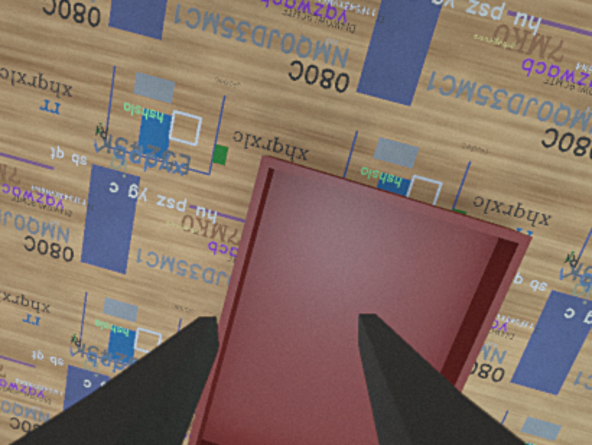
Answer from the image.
Distance, the tray @ (306, 327) to the spot at pixel (58, 107)? No need to be exact. Write numbers in words. two hundred sixty-six millimetres
Measure the spot at pixel (504, 318) to the spot at pixel (423, 247), straight line. No need to be exact. Write numbers in words. ninety-one millimetres
Estimate the camera's range to the tray @ (306, 327). No need to be exact. Write numbers in words. two hundred eighty-two millimetres
What distance is the spot at pixel (399, 158) from the camera at? No need to be exact. Write numbers in words. two hundred fifty millimetres
Taking depth into account, what's the distance between the spot at pixel (468, 31) and the spot at pixel (399, 158)? No need to be exact. Write numbers in words. ninety-six millimetres
What's the range from the camera to the spot at pixel (366, 71)? No need to be exact. Write numbers in words. two hundred forty-one millimetres
What depth does the camera see the spot at pixel (468, 31) at? No need to be exact. Write numbers in words. two hundred twenty-nine millimetres
Work out how far the spot at pixel (249, 314) is from the spot at pixel (366, 71). No need to be exact. Write numbers in words. two hundred twelve millimetres
